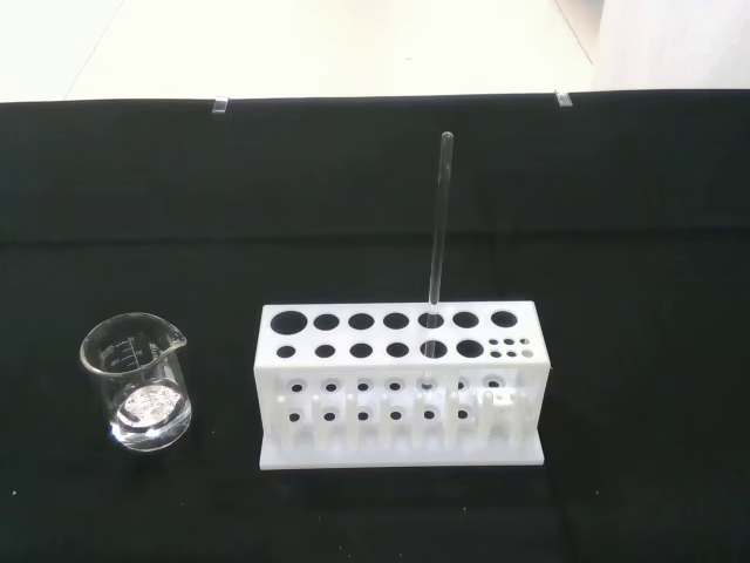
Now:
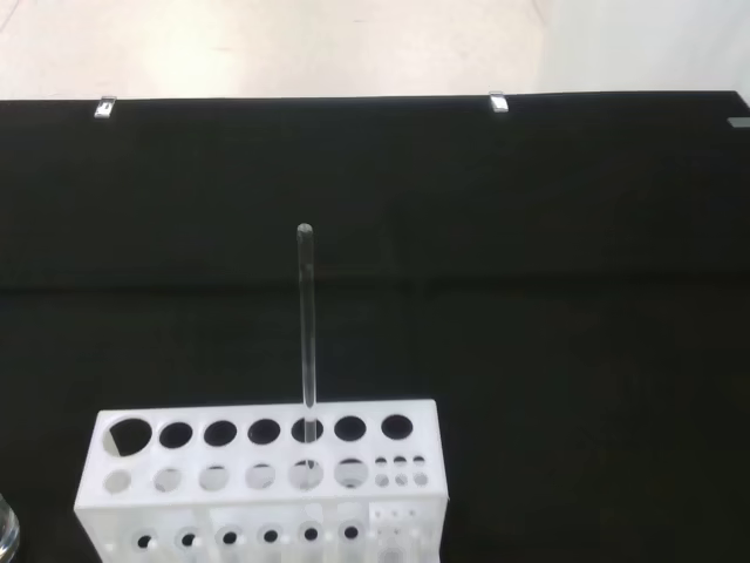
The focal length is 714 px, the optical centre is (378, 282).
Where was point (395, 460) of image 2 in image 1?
[505, 341]
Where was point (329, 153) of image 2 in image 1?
[417, 138]
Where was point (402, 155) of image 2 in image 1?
[480, 140]
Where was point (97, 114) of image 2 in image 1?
[215, 109]
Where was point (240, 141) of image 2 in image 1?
[339, 129]
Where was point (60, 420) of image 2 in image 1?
[214, 332]
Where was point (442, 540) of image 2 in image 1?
[538, 423]
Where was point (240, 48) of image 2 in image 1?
[302, 82]
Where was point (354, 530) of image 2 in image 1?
[464, 413]
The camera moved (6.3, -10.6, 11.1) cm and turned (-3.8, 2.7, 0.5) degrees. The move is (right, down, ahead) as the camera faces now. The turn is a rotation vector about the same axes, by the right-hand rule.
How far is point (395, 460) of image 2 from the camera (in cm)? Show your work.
Same point in image 1: (505, 341)
Lens distortion: small
With the camera's turn undone = (505, 341) rotated by (3.8, -2.7, -0.5) degrees = (470, 292)
Shift in y = 292 - 460 = -168 px
Pixels from centre = 292 - 282 = 10 px
Depth = (focal length * move down - pixels from centre * move ahead) / shift = (714 * (-10.6) - 10 * 11.1) / (-168) = (-7568.4 - 111) / (-168) = -7679.4 / (-168) = 45.7 cm
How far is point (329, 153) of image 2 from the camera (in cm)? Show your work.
Same point in image 1: (417, 138)
Lens distortion: small
With the camera's turn undone = (417, 138) rotated by (3.8, -2.7, -0.5) degrees = (382, 88)
Shift in y = 88 - 153 = -65 px
Pixels from centre = 88 - 282 = -194 px
Depth = (focal length * move down - pixels from centre * move ahead) / shift = (714 * (-10.6) - (-194) * 11.1) / (-65) = (-7568.4 - (-2153.4)) / (-65) = -5415 / (-65) = 83.3 cm
